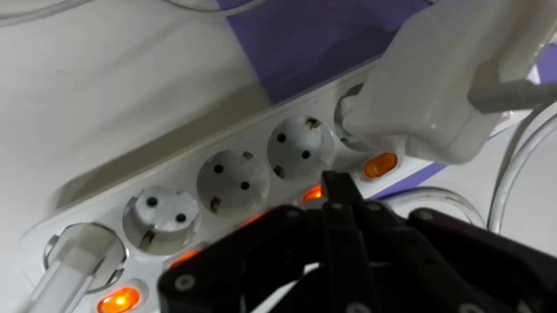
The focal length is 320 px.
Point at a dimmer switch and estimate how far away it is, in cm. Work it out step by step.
Pixel: (381, 165)
Edges: (363, 174), (397, 157)
Size in the image = sqrt((397 - 363)**2 + (174 - 157)**2) = 38 px
Actual size ~ 2.3 cm
Distance = focal length * actual size / size in the image = 320 * 2.3 / 38 = 19.4 cm
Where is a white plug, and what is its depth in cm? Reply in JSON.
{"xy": [81, 258], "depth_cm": 14.9}
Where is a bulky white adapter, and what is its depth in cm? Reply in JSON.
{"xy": [426, 87], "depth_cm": 11.8}
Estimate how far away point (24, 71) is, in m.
0.181
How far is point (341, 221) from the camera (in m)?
0.116
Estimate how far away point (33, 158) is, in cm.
18.8
